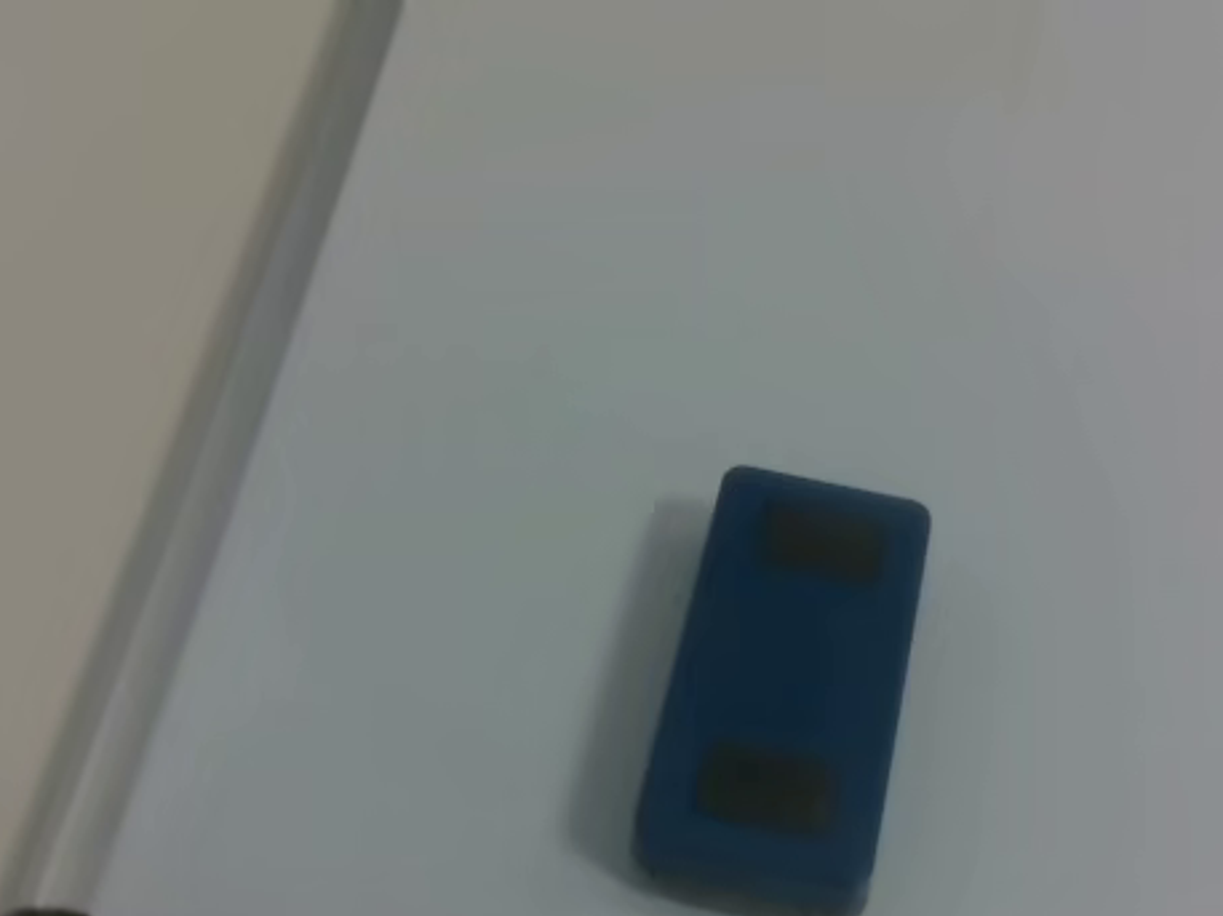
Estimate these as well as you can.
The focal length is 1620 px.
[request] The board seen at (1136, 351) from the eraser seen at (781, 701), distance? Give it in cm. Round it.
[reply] 17 cm
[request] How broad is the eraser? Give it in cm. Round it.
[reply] 6 cm
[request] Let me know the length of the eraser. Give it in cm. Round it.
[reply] 11 cm
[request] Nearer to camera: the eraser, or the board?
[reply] the eraser
